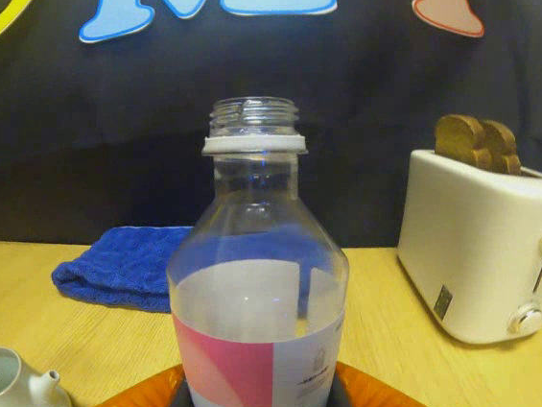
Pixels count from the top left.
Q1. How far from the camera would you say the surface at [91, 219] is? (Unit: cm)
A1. 43.4

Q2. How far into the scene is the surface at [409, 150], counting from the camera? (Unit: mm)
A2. 388

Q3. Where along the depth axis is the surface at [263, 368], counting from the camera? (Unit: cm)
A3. 6.9

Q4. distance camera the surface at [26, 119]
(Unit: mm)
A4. 371

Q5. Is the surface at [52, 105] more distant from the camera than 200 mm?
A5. Yes

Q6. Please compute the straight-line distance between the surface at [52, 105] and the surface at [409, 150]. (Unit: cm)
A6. 54.1

